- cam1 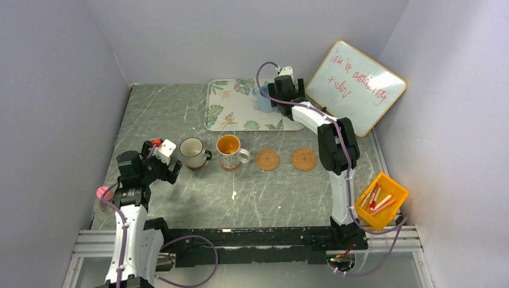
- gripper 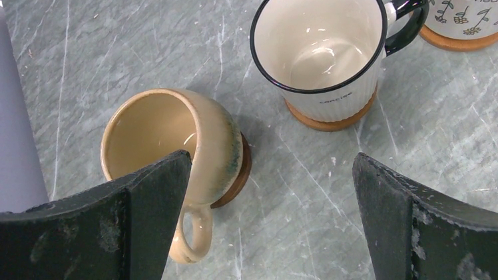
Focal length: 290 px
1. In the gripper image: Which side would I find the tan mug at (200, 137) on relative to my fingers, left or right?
Left
